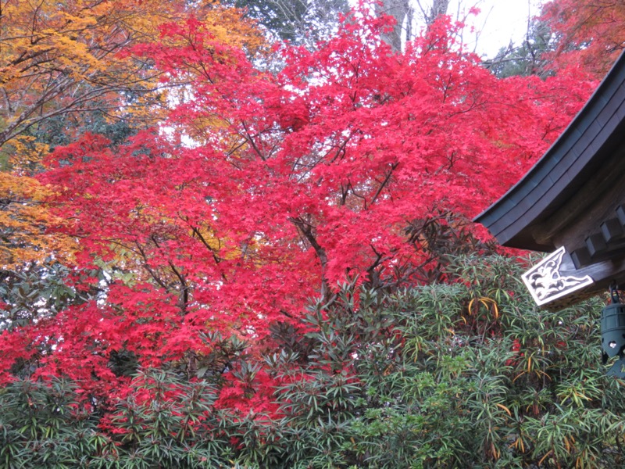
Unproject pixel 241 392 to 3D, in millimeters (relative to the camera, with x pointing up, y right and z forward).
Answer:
(-1854, -829, 6906)

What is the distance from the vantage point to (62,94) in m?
11.9

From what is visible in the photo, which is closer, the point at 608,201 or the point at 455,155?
the point at 608,201

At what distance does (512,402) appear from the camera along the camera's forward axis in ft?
19.5

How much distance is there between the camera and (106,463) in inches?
245

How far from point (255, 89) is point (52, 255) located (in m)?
4.19

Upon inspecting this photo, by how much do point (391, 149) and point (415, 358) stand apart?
2518mm

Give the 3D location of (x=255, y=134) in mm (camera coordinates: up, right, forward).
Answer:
(1481, -836, 8695)

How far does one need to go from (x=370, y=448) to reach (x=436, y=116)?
4280 mm

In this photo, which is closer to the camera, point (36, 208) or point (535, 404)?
point (535, 404)

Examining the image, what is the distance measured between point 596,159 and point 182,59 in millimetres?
6520

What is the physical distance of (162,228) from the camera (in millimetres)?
7656

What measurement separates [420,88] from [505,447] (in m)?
4.63

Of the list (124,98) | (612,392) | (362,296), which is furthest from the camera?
(124,98)

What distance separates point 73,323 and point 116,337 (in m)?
0.56

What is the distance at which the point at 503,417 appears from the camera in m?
5.79

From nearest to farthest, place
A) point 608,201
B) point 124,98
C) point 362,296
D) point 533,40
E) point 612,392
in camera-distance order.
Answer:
point 608,201 < point 612,392 < point 362,296 < point 124,98 < point 533,40

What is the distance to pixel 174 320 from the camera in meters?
7.09

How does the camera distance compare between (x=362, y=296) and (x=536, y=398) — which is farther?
(x=362, y=296)

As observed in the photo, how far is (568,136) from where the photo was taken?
3068 mm

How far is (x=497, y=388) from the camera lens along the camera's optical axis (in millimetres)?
5855

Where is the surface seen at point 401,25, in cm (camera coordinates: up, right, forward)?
(477, 204, 1345)

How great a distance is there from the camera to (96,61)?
751 centimetres
